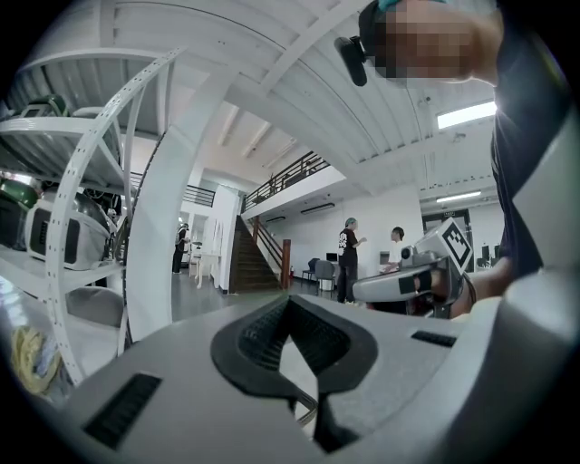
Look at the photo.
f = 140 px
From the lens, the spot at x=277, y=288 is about three hundred twenty centimetres away.
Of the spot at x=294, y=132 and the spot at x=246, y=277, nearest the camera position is the spot at x=294, y=132.
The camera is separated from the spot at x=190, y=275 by three hundred eighteen centimetres.
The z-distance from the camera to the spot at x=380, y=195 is two hundred ninety-seven centimetres.
